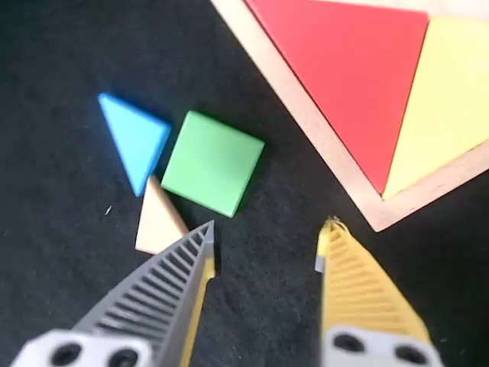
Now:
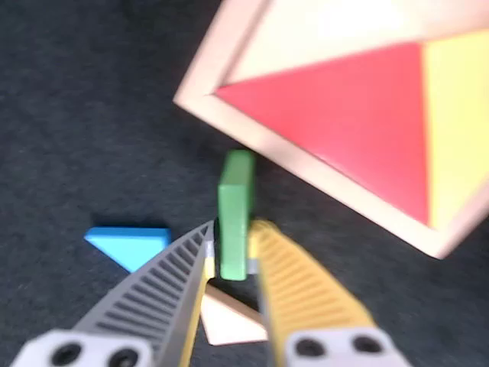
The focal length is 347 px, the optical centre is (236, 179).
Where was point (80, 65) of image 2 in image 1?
out of view
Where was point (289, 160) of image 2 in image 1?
[273, 79]
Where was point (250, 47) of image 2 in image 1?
out of view
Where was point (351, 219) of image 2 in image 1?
[309, 163]
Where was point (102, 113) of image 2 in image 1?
out of view
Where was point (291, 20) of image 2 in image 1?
out of view
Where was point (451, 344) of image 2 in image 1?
hidden
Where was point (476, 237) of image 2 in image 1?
[418, 226]
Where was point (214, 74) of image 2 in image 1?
out of view
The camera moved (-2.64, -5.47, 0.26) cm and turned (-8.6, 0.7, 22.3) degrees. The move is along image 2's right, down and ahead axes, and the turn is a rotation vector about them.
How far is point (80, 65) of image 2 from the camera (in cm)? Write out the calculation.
Same point in image 1: out of view, so can't triangulate
Estimated depth ~ 12.1 cm
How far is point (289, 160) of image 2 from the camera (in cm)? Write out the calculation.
Same point in image 1: (273, 79)
Lens distortion: small
Without the rotation = (273, 79) rotated by (8.6, -0.7, -22.3) degrees = (217, 15)
Parallax in y = 15 - 160 = -145 px
Pixels from centre = 15 - 179 = -164 px
Depth = (focal length * move down - pixels from centre * move ahead) / parallax = (347 * (-5.47) - (-164) * 0.26) / (-145) = (-1898.09 - (-42.64)) / (-145) = -1855.45 / (-145) = 12.8 cm
